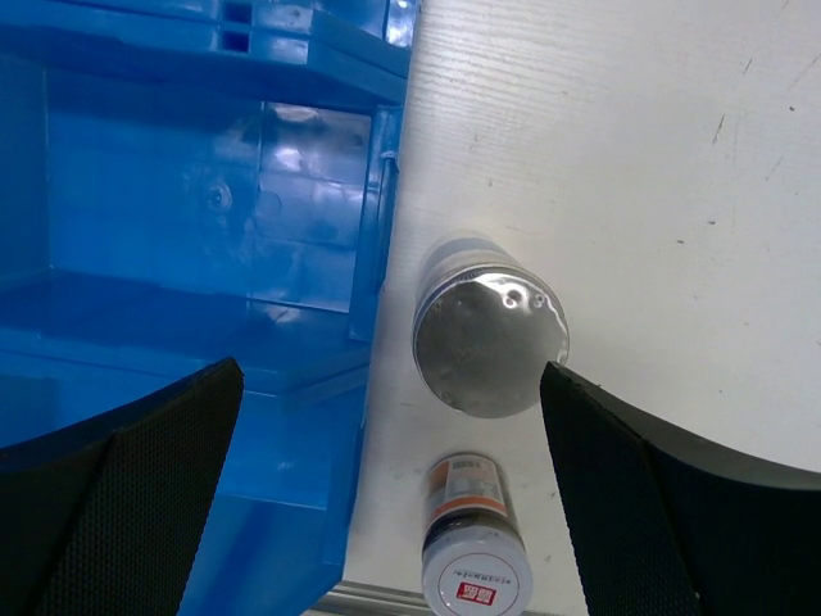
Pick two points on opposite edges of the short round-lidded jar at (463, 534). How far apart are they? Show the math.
Real size ≈ 5.2 cm
Edge pixels: (426, 534), (518, 534)
Size in pixels = 518 - 426 = 92 px
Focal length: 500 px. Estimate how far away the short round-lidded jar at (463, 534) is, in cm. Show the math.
Distance from the camera = focal length * real size / size in pixels = 500 * 5.2 / 92 = 28.3 cm
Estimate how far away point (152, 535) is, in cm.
9.9
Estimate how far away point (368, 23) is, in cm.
28.9
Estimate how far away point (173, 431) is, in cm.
10.8
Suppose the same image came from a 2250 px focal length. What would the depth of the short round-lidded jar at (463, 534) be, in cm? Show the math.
Distance from the camera = focal length * real size / size in pixels = 2250 * 5.2 / 92 = 127.2 cm
